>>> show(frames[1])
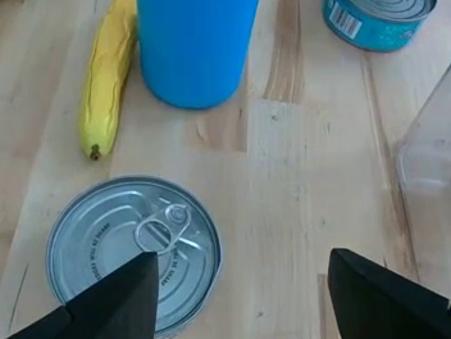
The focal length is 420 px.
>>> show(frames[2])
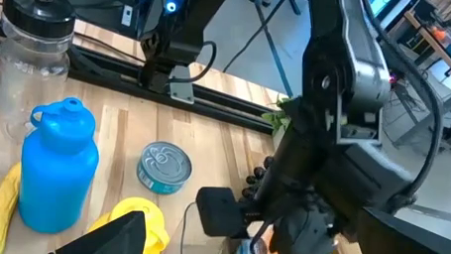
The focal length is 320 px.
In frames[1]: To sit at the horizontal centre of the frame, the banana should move right.
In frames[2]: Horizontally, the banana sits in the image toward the left.
